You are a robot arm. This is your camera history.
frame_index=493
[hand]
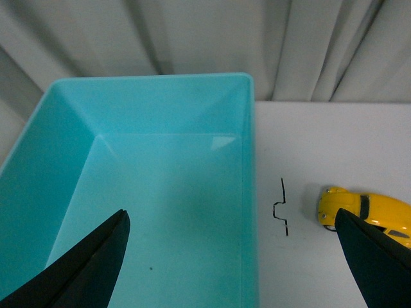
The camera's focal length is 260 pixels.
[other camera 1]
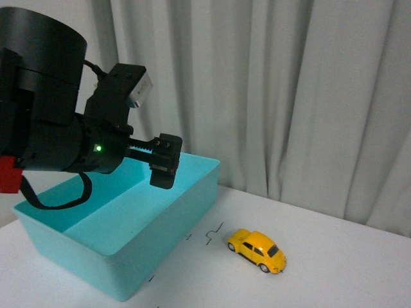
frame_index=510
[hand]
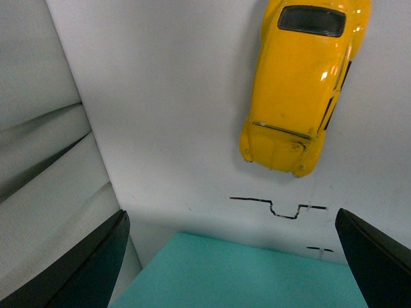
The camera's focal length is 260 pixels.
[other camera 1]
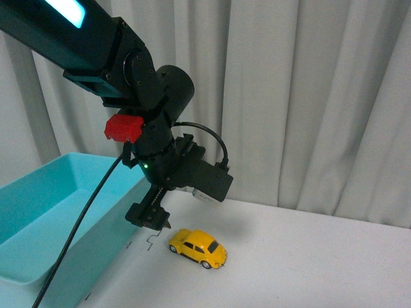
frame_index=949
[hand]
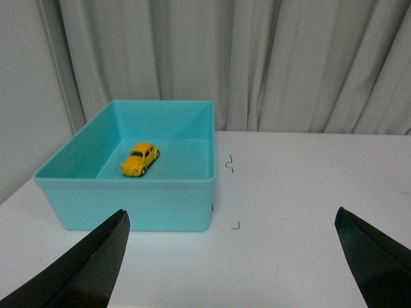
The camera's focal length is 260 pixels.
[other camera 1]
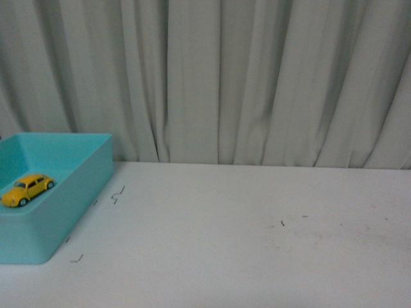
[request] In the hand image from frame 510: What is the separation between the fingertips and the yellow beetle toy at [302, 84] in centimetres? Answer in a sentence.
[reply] The Euclidean distance from the gripper fingertips to the yellow beetle toy at [302, 84] is 6.3 centimetres.
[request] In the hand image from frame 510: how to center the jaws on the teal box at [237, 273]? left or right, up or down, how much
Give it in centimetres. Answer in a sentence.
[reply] To face the teal box at [237, 273] head-on, the hand should translate 1.6 centimetres to the right and 10.4 centimetres down.
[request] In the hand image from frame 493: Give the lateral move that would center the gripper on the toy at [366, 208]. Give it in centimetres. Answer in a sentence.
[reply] For the fingers to line up with the toy at [366, 208], the hand should shift 15.4 centimetres to the right.
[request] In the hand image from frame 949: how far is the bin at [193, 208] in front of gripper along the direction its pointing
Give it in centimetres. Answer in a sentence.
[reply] Along the gripper's pointing direction, the bin at [193, 208] lies ahead of the fingertips by 20.2 centimetres.
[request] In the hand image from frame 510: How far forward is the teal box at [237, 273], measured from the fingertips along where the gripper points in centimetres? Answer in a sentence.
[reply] Looking down the gripper's axis, the fingertips are behind the teal box at [237, 273] by 4.7 centimetres.
